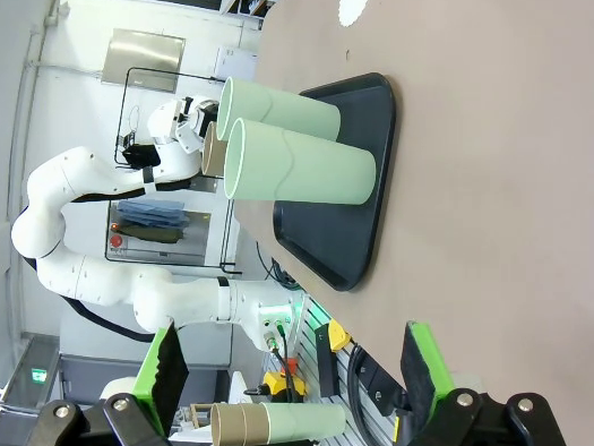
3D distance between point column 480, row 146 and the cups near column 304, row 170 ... 17.8 centimetres
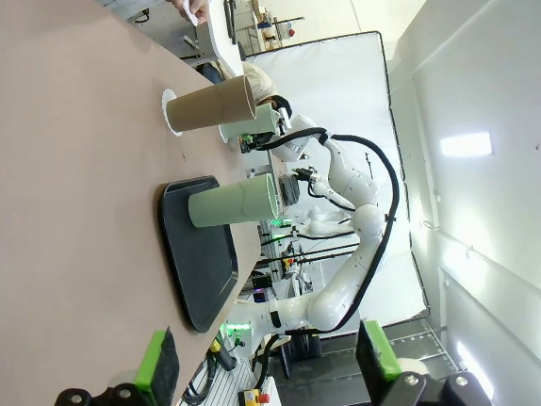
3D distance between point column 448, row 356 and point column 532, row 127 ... 305.5 centimetres
